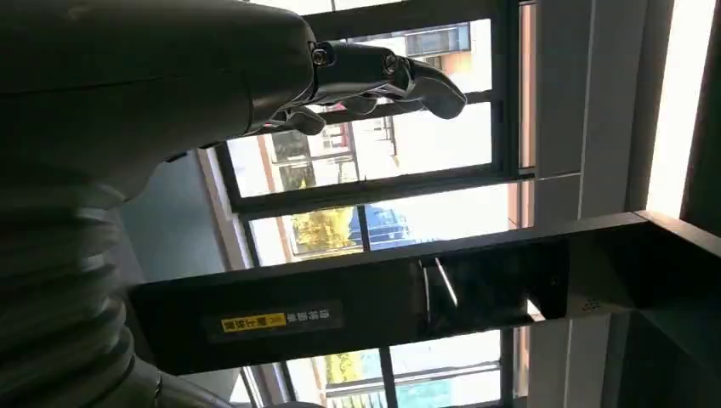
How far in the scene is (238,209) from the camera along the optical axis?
7.116 ft

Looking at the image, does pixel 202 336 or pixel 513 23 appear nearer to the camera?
pixel 202 336

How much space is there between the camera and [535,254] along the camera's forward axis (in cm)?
43.6

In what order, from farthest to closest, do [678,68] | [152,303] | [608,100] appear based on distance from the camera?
[608,100] → [678,68] → [152,303]

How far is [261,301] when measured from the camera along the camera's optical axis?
453 millimetres

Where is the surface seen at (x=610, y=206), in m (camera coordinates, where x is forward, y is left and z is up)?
(1.827, -1.241, -0.011)

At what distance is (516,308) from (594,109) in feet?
5.279

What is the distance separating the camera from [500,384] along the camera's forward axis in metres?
2.513

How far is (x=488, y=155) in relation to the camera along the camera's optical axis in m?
2.085

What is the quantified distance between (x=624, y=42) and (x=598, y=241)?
64.57 inches

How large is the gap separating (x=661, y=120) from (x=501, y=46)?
86.4 centimetres

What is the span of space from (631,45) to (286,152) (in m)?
1.750

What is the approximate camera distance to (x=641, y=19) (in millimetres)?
1570

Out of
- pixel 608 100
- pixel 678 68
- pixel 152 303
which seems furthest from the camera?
pixel 608 100

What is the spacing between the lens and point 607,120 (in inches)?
66.56

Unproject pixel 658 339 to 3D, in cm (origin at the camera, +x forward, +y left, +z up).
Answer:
(192.7, -156.8, -72.3)

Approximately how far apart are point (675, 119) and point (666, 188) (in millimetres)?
231

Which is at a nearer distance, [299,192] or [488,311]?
[488,311]

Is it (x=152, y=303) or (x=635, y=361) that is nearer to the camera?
(x=152, y=303)

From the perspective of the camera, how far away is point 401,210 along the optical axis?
2245mm

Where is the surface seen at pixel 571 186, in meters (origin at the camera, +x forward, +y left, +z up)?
(1.924, -1.095, 0.097)

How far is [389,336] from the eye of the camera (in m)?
0.468

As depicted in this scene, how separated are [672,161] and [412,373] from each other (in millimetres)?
1971
